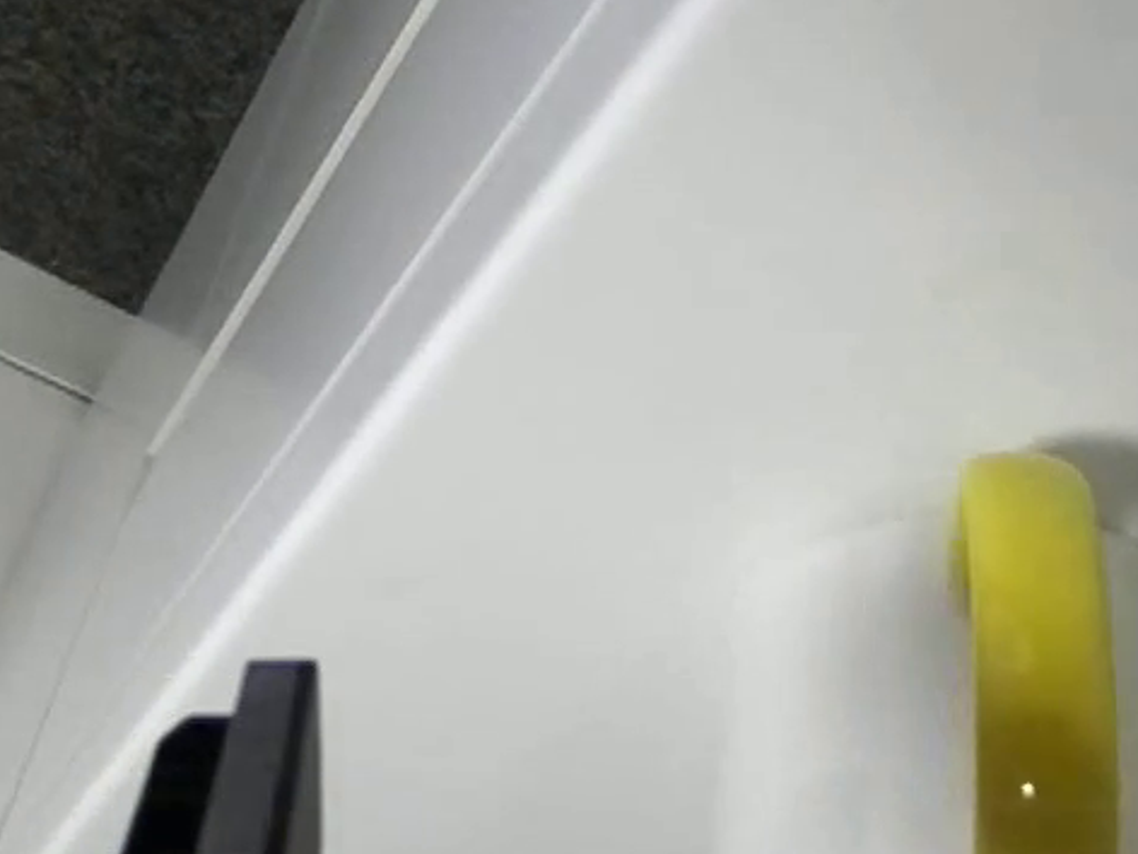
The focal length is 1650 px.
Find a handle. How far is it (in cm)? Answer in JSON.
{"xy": [1040, 751], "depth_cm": 18.3}
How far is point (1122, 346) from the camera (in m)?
0.225
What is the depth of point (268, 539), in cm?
29.5
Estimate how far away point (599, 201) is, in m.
0.221
